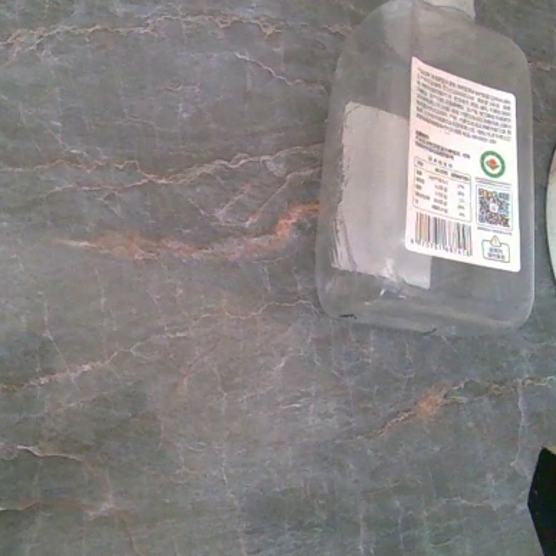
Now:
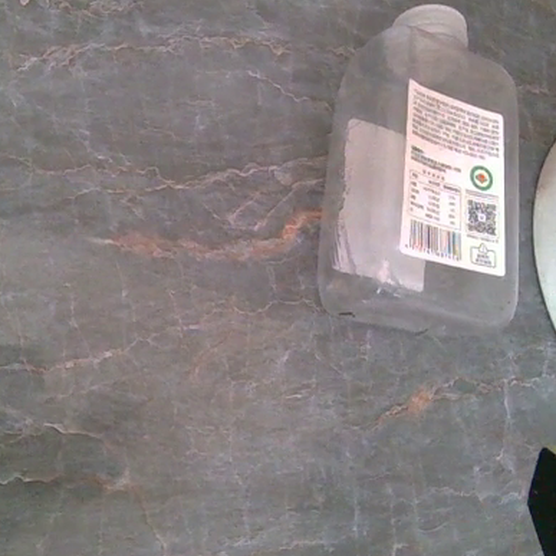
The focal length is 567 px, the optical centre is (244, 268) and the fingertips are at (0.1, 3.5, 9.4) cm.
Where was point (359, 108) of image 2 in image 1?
[358, 91]
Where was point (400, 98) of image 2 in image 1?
[402, 78]
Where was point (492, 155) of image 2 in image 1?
[503, 139]
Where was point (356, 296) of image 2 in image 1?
[357, 297]
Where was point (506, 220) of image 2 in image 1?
[520, 210]
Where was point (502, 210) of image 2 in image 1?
[515, 199]
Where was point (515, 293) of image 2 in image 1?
[530, 290]
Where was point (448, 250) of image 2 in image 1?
[458, 245]
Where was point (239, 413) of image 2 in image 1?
[232, 426]
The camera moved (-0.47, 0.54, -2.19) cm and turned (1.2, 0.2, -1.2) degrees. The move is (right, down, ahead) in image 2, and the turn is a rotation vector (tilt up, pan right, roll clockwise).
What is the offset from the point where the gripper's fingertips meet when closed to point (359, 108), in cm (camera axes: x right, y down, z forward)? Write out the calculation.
Same point in image 1: (358, 91)
Lens distortion: small
Without the rotation = (358, 91) rotated by (-1.2, -0.2, 1.2) degrees = (359, 106)
Shift in y = 106 - 108 = -2 px, too small to triangulate
Depth ≈ 26.3 cm
Right of the camera = (x - centre x) * depth / focal length = (359 - 244) * 26.3 / 567 = 5.3 cm
Down from the camera = (y - centre y) * depth / focal length = (108 - 268) * 26.3 / 567 = -7.4 cm
Offset = (right, down, depth) - fingertips = (5.3, -7.4, 26.3) - (0.1, 3.5, 9.4) = (5.2, -10.9, 16.9) cm
Would closing now pinch that exact spot? no
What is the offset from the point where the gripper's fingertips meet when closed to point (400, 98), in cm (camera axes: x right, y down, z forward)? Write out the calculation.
Same point in image 1: (402, 78)
Lens distortion: small
Without the rotation = (402, 78) rotated by (-1.2, -0.2, 1.2) degrees = (403, 95)
Shift in x = 403 - 400 = 3 px, too small to triangulate
Depth ≈ 25.4 cm
Right of the camera = (x - centre x) * depth / focal length = (400 - 244) * 25.4 / 567 = 7.0 cm
Down from the camera = (y - centre y) * depth / focal length = (98 - 268) * 25.4 / 567 = -7.6 cm
Offset = (right, down, depth) - fingertips = (7.0, -7.6, 25.4) - (0.1, 3.5, 9.4) = (6.9, -11.1, 16.0) cm
Would closing now pinch that exact spot? no
